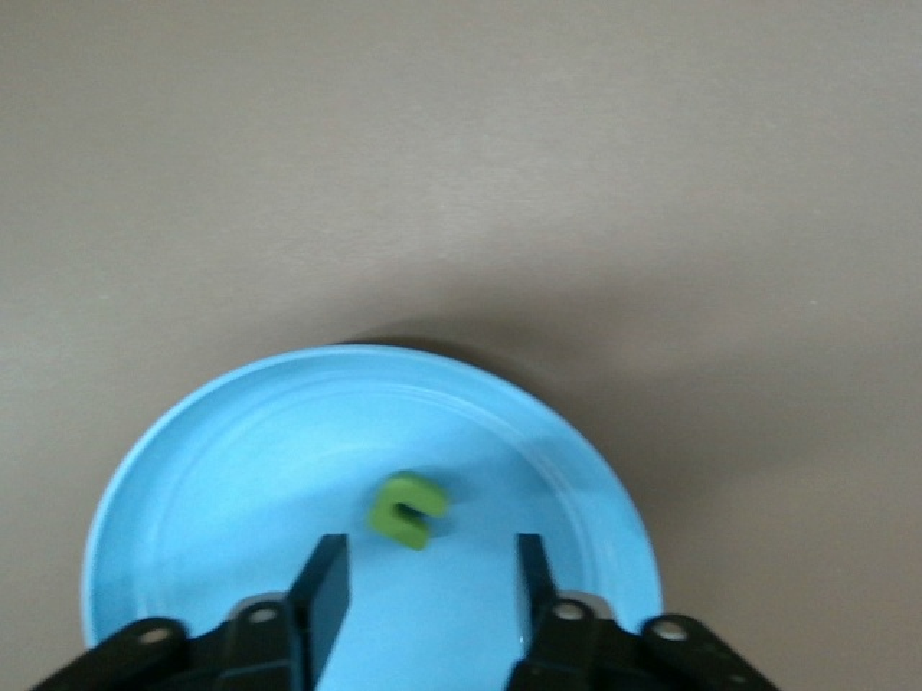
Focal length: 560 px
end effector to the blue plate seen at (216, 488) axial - 3.5 centimeters
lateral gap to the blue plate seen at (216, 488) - 7.9 centimeters to the left
